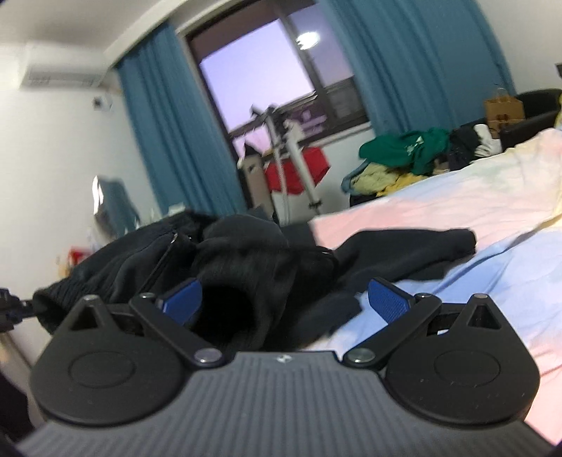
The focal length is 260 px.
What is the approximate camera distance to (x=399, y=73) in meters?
1.55

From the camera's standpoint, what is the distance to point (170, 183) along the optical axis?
2.27 m

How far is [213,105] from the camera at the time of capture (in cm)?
223.6

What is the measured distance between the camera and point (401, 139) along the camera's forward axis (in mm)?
1630

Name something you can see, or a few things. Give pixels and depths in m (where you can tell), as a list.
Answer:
- soft sheet (457, 197): 0.544 m
- big window (260, 77)

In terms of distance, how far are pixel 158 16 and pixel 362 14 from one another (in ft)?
5.64

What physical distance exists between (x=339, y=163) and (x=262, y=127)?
2.560 feet

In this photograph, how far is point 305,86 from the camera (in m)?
1.99

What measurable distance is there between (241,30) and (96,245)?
2.15 m

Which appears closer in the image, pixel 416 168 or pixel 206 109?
pixel 416 168

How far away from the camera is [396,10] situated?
1.36 meters

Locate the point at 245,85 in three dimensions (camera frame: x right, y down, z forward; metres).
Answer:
(-0.371, -1.232, 2.119)

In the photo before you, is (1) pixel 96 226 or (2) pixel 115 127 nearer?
(1) pixel 96 226

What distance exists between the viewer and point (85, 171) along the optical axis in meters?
1.59

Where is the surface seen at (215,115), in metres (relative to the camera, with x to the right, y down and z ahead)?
(-0.666, -0.997, 2.261)

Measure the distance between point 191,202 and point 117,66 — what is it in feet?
5.89

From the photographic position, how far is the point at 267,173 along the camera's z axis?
1.66 m

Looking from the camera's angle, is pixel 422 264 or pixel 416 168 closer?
pixel 422 264
